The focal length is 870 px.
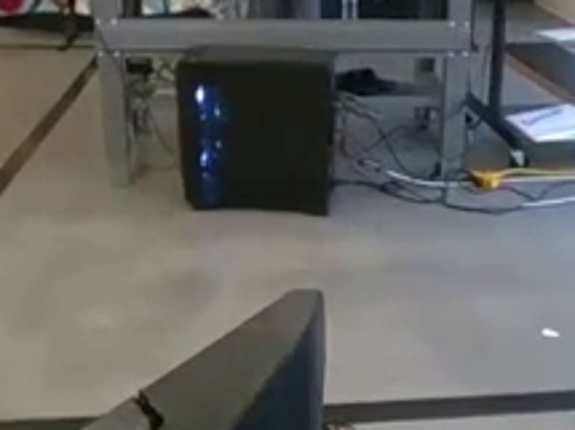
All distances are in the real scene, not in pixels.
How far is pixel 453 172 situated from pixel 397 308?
987 mm

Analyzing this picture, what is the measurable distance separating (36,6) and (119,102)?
250.1 centimetres

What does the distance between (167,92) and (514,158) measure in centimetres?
128.0

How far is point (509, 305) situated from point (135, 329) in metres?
0.940

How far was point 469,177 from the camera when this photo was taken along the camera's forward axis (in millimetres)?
3039

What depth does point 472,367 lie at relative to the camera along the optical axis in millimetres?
1941

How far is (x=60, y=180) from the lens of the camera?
309.1 centimetres

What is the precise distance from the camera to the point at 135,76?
302.6 centimetres

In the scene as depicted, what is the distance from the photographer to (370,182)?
302.3 cm

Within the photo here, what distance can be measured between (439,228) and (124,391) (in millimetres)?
1197

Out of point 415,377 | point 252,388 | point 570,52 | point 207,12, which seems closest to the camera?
point 252,388

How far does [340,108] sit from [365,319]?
3.798 feet

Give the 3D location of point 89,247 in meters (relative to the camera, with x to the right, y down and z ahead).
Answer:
(-0.555, 0.090, 2.567)

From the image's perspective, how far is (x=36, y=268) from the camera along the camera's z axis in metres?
2.438

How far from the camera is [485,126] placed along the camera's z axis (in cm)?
337.7

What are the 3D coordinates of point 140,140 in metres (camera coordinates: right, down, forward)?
(-0.519, -0.272, 3.208)

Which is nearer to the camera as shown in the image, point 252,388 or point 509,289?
point 252,388

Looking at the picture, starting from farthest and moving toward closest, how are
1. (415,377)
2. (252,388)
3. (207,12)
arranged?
(207,12) → (415,377) → (252,388)

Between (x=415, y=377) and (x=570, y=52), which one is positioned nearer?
(x=415, y=377)

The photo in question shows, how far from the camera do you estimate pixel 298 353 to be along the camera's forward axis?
9.2cm

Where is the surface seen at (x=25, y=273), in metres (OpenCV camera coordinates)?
(-0.690, 0.155, 2.421)

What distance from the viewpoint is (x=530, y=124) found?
10.492 ft

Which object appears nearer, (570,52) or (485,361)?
(485,361)
